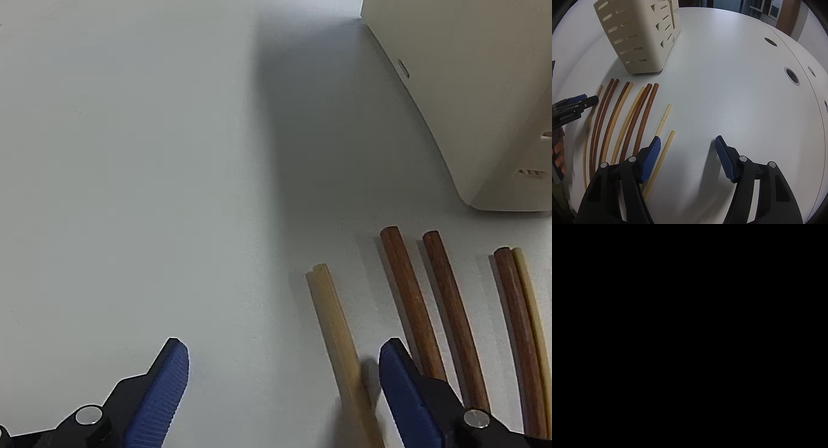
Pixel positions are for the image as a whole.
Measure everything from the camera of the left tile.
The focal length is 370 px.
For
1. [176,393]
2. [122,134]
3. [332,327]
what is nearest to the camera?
[176,393]

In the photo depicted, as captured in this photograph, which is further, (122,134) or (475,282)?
(122,134)

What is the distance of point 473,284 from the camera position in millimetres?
134

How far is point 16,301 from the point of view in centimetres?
11.8

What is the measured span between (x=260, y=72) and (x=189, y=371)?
166 millimetres

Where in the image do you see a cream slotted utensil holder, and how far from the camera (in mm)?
(532, 61), 92 mm

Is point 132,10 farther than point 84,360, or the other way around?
point 132,10

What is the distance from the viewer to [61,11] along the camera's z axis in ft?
0.889

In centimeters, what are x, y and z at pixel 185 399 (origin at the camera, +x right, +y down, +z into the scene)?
(-2.9, 5.6, 10.5)

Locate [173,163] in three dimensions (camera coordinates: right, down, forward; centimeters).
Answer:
(-4.6, -2.7, 15.9)

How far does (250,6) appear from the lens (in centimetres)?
25.7

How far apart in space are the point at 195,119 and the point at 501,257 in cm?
15.9

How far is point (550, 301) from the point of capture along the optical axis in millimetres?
132

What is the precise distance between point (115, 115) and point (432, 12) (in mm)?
173

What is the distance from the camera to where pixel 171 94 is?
0.187m

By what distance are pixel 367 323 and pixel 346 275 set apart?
0.020 meters

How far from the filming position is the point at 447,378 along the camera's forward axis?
0.368ft

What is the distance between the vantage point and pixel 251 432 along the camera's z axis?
0.330 feet
